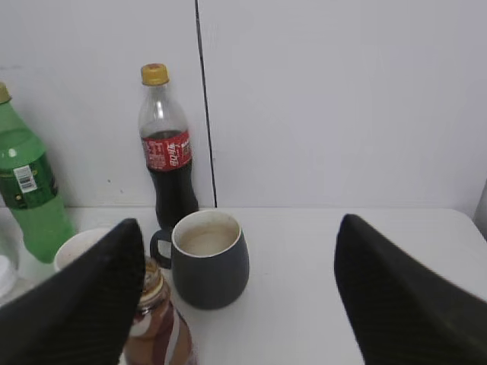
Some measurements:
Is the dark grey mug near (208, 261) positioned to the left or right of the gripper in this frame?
Left.
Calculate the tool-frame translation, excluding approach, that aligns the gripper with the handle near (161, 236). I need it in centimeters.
Left by 9 cm, down by 19 cm.
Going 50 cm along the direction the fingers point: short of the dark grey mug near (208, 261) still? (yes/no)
No.
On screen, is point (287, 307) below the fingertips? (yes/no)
Yes.
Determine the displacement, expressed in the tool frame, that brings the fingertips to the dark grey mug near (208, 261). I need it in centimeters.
Left by 3 cm, down by 17 cm, forward by 20 cm.
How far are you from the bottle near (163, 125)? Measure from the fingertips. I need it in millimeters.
339 mm.
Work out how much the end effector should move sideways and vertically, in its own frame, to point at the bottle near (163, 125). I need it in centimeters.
Left by 9 cm, down by 6 cm.
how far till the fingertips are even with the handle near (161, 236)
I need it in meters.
0.29 m.
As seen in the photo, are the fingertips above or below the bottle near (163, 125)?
Below.
